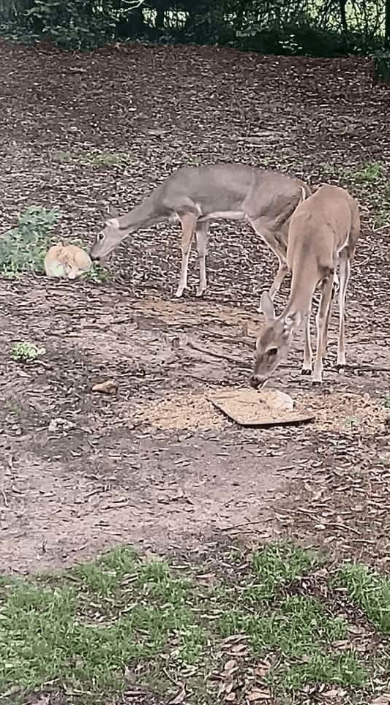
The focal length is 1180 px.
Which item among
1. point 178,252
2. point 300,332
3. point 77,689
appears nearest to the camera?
point 77,689

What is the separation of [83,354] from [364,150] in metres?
7.15

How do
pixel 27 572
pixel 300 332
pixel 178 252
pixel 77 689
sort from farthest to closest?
pixel 178 252 → pixel 300 332 → pixel 27 572 → pixel 77 689

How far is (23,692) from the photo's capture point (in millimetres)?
3991

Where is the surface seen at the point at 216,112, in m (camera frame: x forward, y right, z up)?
(14.85, 0.28, 3.02)

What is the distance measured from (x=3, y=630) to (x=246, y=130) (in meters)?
10.6

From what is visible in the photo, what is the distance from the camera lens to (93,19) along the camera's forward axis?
17102mm

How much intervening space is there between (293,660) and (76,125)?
10.6 m

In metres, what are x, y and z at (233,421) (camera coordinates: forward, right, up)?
(6.27, 0.20, -0.37)

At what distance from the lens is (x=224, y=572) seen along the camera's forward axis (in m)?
4.78

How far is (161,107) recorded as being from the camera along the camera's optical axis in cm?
1495

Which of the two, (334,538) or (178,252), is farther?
(178,252)

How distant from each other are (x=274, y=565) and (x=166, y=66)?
12892mm

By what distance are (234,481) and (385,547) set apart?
2.88 ft

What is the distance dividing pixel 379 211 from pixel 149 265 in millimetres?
2935

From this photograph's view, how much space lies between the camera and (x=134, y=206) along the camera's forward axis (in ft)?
35.9

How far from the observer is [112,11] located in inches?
678

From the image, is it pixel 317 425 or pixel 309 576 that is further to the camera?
pixel 317 425

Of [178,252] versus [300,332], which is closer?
[300,332]

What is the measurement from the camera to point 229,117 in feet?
48.1

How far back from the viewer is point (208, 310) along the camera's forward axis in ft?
27.5

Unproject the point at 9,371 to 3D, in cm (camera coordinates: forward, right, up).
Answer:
(687, -108, -11)

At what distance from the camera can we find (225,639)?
4325mm
